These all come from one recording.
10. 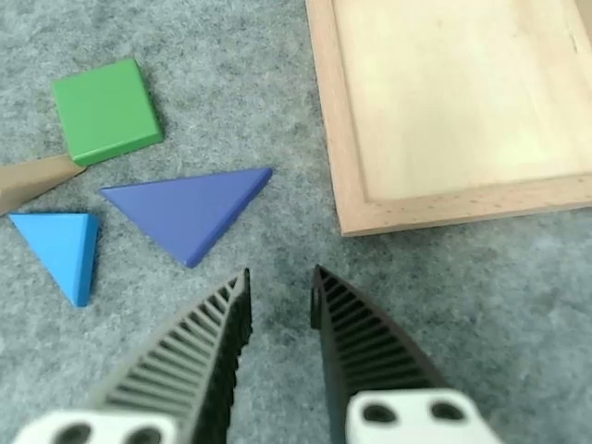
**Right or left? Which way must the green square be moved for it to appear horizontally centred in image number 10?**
right

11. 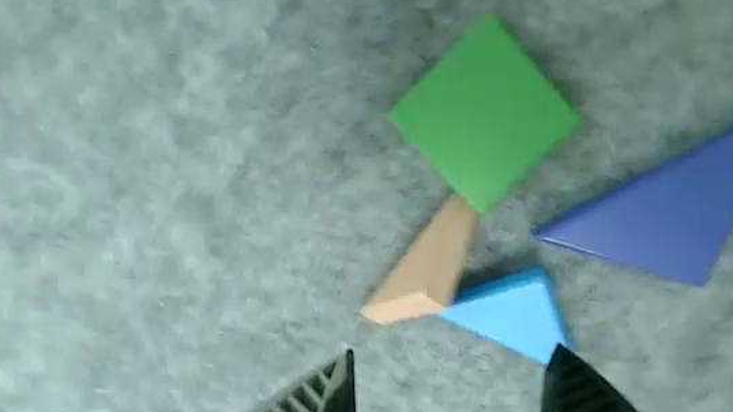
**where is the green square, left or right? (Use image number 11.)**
right

